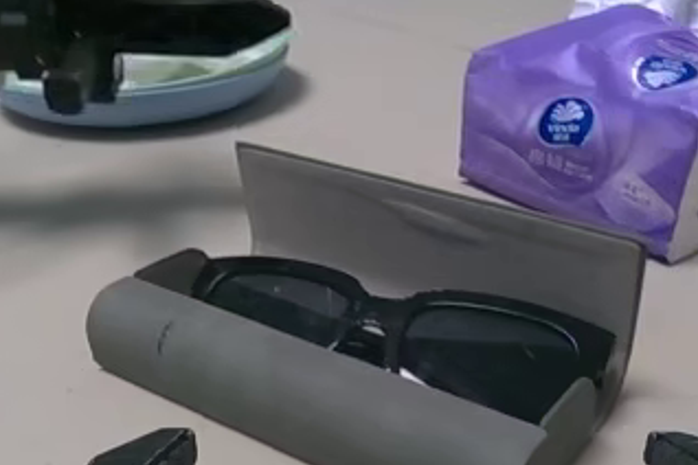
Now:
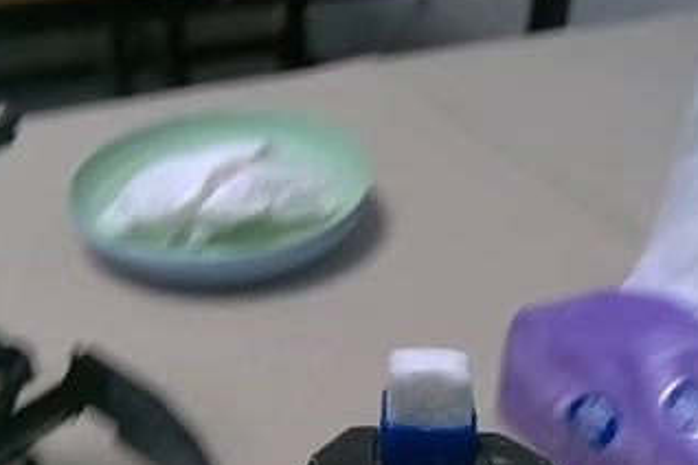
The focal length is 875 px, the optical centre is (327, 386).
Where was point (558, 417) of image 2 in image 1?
[531, 134]
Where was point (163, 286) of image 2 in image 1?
[94, 131]
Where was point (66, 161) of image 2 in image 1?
out of view
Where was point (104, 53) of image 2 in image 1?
out of view
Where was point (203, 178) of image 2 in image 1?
hidden
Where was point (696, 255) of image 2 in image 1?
out of view
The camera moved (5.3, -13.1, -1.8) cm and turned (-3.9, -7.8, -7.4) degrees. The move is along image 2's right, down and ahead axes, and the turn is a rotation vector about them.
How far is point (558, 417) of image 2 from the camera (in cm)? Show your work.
In image 1: (531, 134)
Lens distortion: small
With the camera's turn undone = (531, 134) rotated by (3.9, 7.8, 7.4) degrees = (705, 94)
Disparity in y = 94 - 417 = -323 px
Pixels from centre = 94 - 386 = -292 px
Depth = (focal length * move down - pixels from centre * move ahead) / disparity = (875 * (-13.1) - (-292) * (-1.8)) / (-323) = (-11462.5 - 525.6) / (-323) = -11988.1 / (-323) = 37.1 cm
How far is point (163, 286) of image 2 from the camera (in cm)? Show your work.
In image 1: (94, 131)
Lens distortion: small
With the camera's turn undone = (94, 131) rotated by (3.9, 7.8, 7.4) degrees = (252, 52)
Disparity in y = 52 - 286 = -234 px
Pixels from centre = 52 - 386 = -334 px
Depth = (focal length * move down - pixels from centre * move ahead) / disparity = (875 * (-13.1) - (-334) * (-1.8)) / (-234) = (-11462.5 - 601.2) / (-234) = -12063.7 / (-234) = 51.6 cm
